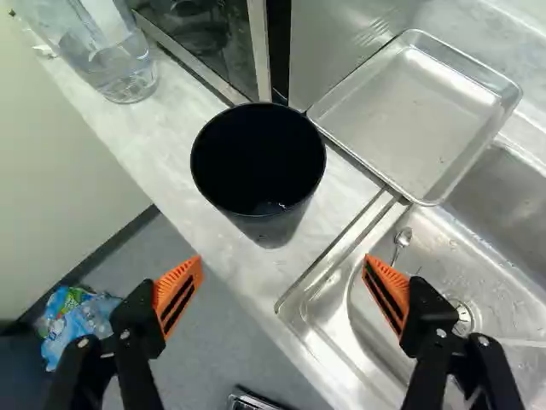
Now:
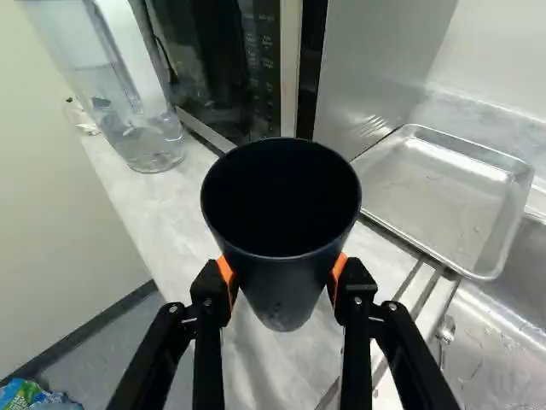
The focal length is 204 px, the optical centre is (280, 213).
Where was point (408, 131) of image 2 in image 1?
[409, 38]
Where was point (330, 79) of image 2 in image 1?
out of view
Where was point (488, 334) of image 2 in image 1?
[439, 241]
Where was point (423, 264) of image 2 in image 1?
[384, 192]
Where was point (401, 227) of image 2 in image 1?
[374, 158]
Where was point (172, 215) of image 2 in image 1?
[162, 152]
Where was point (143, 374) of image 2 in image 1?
on the gripper
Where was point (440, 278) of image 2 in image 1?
[395, 203]
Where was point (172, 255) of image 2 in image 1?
[171, 190]
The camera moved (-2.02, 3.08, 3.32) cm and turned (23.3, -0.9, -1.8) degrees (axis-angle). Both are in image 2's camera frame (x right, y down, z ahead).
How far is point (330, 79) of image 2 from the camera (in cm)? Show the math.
Same point in image 1: out of view, so can't triangulate
Estimated depth: about 20.5 cm
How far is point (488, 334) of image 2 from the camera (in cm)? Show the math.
Same point in image 1: (439, 241)
Lens distortion: too large to triangulate
Estimated depth: about 37.6 cm
